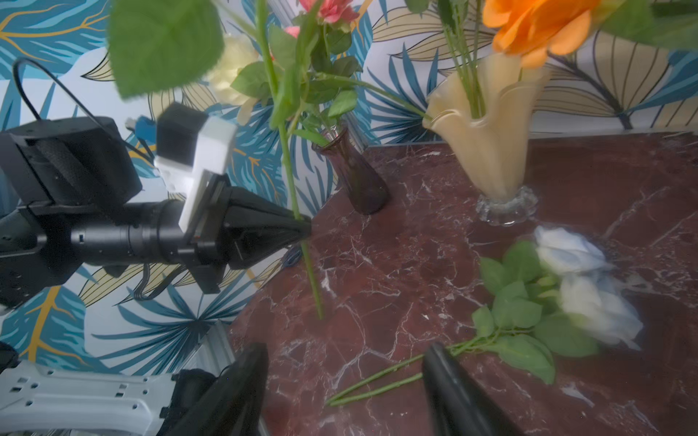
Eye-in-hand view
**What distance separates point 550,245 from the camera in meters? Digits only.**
0.321

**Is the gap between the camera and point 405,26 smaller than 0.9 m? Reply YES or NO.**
YES

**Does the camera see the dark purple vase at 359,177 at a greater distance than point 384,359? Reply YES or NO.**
YES

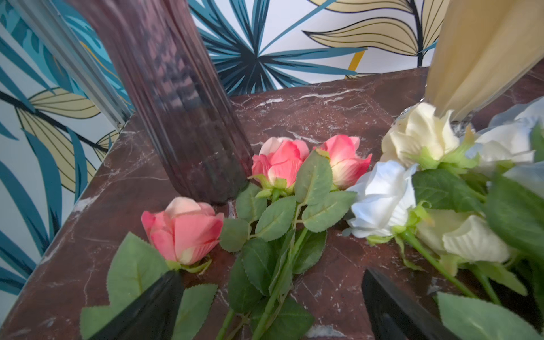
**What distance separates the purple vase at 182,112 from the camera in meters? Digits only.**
0.150

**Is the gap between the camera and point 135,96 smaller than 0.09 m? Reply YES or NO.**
NO

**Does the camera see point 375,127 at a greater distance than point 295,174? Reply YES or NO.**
YES

